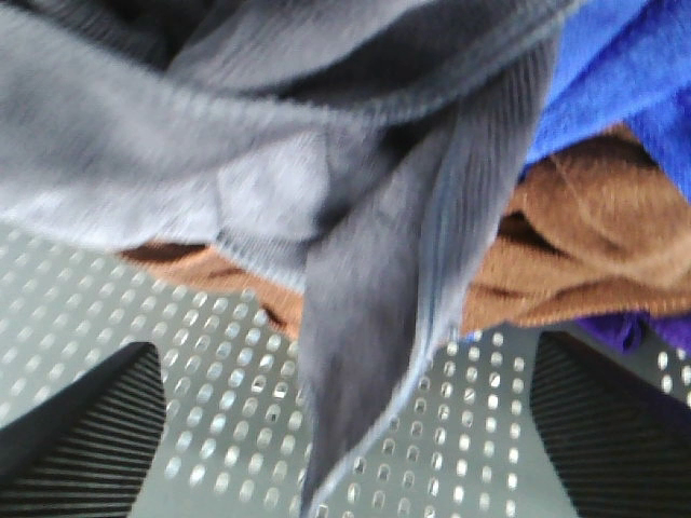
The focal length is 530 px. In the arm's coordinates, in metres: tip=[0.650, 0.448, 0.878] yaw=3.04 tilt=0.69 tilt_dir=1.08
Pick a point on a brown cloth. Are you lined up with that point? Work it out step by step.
Brown cloth: pixel (594, 242)
Where the gripper would land if lowered straight down: (396, 208)
Gap right in the image ≈ 0.063 m
Gap up in the image ≈ -0.031 m
Image right, in the arm's axes = (cos(yaw), sin(yaw)) = (cos(3.04), sin(3.04)) = (-0.995, 0.101)
Image up, in the arm's axes = (-sin(yaw), cos(yaw)) = (-0.101, -0.995)
Move = gap right × image right + gap up × image up = 0.063 × (-0.995, 0.101) + (-0.031) × (-0.101, -0.995) = (-0.060, 0.037) m
New position = tip + move = (0.650, 0.448) + (-0.060, 0.037) = (0.590, 0.485) m
Distance to move = √((-0.060)² + 0.037²) = 0.070 m
Lined up (within 0.02 m)? 0.070 ≥ 0.02, so no
